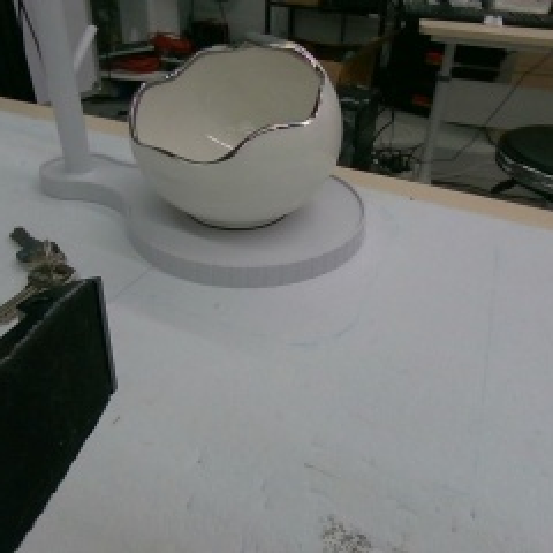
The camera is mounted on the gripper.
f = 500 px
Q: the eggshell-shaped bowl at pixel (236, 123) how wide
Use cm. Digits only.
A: 12.7
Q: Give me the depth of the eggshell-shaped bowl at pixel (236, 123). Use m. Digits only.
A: 0.364
